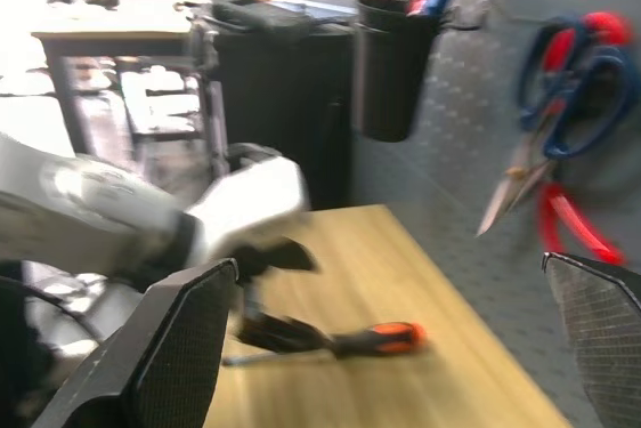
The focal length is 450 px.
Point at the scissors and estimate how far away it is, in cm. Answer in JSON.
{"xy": [589, 86], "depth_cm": 27.8}
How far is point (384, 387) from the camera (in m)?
0.375
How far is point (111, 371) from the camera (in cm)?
6.3
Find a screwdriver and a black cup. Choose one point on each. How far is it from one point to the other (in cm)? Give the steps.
Screwdriver: pixel (396, 337), depth ≈ 39.6 cm
Black cup: pixel (394, 40), depth ≈ 37.5 cm
Offset across the image ≈ 25.3 cm
Depth offset = 39.6 − 37.5 = 2.1 cm
Total distance = √(offset across the image² + depth offset²) = √(25.3² + 2.1²) = 25.4 cm
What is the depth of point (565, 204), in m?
0.313
